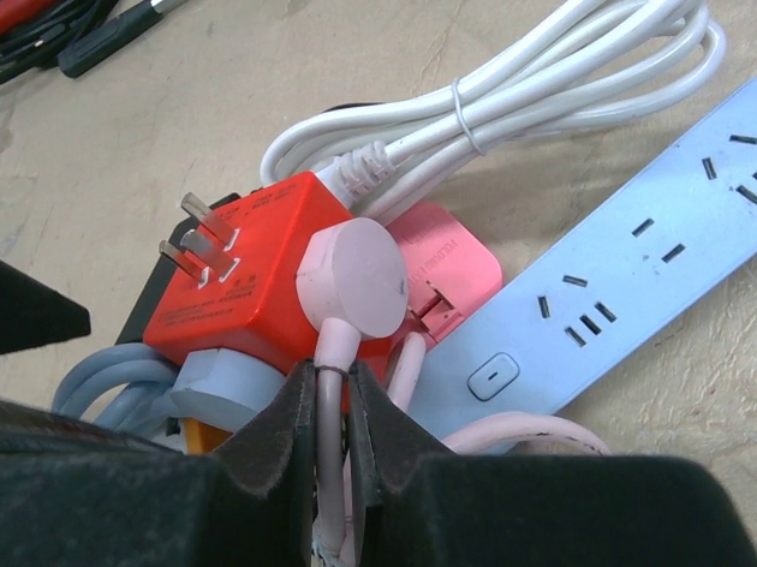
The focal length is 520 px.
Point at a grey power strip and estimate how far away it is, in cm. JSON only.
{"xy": [745, 173], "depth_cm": 16.8}
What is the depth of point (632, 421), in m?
0.18
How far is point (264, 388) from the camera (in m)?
0.15
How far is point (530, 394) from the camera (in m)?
0.18
